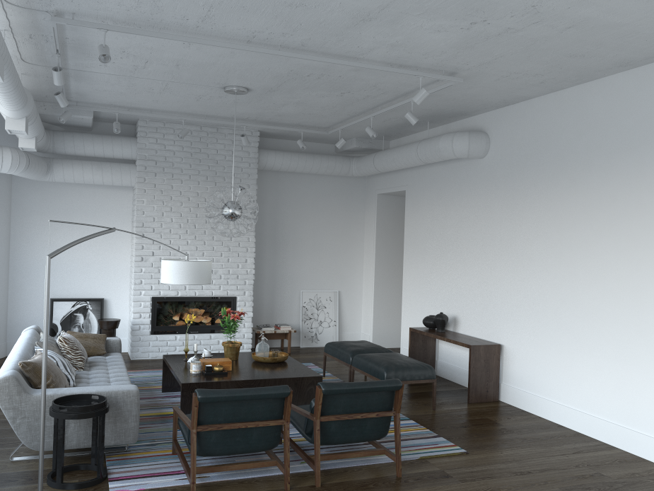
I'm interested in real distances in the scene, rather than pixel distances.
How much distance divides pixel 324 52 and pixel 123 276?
5145 millimetres

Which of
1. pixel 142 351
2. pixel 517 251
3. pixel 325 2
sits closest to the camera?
pixel 325 2

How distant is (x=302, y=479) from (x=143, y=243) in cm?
491

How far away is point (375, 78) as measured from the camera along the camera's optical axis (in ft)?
19.3

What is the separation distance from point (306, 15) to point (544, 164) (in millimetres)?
3151

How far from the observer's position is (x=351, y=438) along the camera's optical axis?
4513mm

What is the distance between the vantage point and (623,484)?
4487 mm

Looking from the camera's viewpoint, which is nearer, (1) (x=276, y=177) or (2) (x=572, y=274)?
(2) (x=572, y=274)

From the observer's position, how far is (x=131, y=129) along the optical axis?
8.91 metres

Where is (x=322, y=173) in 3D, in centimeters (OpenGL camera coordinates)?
(-8, 110, -958)

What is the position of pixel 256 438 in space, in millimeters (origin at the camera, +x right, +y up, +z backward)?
(-476, -1297, -4238)

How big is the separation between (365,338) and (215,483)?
5.98m

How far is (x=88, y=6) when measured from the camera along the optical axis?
4303 millimetres

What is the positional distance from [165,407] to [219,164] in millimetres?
3798

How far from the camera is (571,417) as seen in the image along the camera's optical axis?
229 inches

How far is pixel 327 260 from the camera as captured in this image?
10.0m

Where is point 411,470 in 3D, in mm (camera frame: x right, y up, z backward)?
(629, -1662, -4652)

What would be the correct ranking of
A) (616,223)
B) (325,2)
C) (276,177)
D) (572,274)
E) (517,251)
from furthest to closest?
(276,177), (517,251), (572,274), (616,223), (325,2)

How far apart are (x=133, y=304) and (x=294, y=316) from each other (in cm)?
255

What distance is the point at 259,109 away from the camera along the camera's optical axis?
7.51m

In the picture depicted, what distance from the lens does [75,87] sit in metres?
6.72

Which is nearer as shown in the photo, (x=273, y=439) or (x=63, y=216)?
(x=273, y=439)
